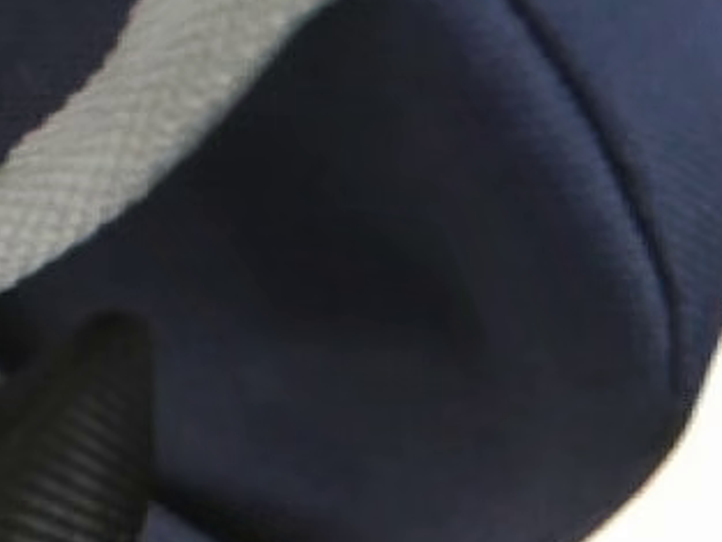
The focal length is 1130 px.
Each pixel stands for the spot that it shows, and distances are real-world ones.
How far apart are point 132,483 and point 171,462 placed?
3.8 cm

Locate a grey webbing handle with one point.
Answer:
(100, 109)

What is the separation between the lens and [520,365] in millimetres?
116

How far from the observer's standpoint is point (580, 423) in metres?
0.116

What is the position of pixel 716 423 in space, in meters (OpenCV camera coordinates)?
(0.116, 0.049, 0.373)

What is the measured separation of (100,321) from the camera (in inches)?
4.56

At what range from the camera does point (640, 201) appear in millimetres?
103

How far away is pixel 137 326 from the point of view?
117mm

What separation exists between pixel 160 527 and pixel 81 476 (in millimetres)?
60

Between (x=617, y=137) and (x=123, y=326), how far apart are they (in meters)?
0.051

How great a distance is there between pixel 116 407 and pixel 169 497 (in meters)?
0.053

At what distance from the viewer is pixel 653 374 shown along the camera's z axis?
0.108m

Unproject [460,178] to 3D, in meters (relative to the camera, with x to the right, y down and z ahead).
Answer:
(0.009, -0.009, 0.107)

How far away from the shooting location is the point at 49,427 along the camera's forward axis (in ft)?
0.315

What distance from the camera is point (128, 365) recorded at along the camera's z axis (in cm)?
11.3
